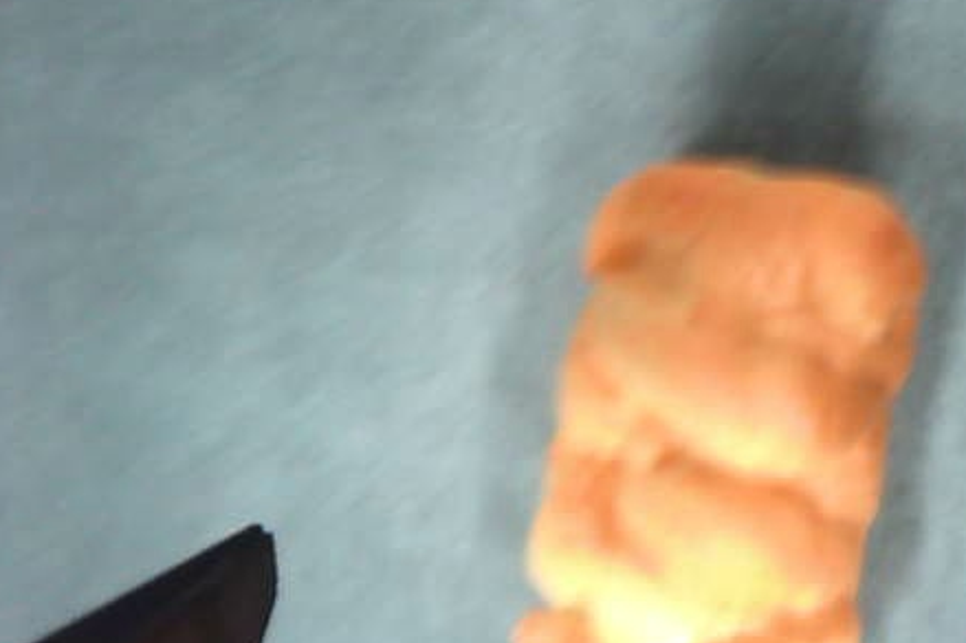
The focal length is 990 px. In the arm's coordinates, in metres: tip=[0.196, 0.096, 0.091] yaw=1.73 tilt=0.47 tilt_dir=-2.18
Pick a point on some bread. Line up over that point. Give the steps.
Bread: at (711, 496)
Where the gripper would land: (710, 494)
Error right in the picture: about 0.000 m
Error up in the picture: about -0.001 m
Picture right, in the arm's axes = (cos(yaw), sin(yaw)) = (cos(1.73), sin(1.73)) = (-0.159, 0.987)
Picture up, in the arm's axes = (-sin(yaw), cos(yaw)) = (-0.987, -0.159)
Move = error right * picture right + error up * picture up = 0.000 * (-0.159, 0.987) + (-0.001) * (-0.987, -0.159) = (0.001, 0.000) m
Target = tip + move = (0.196, 0.096) + (0.001, 0.000) = (0.197, 0.096) m
Distance to move = sqrt(0.001^2 + 0.000^2) = 0.001 m
Lined up before moving (within 0.02 m)? 0.001 < 0.02, so yes
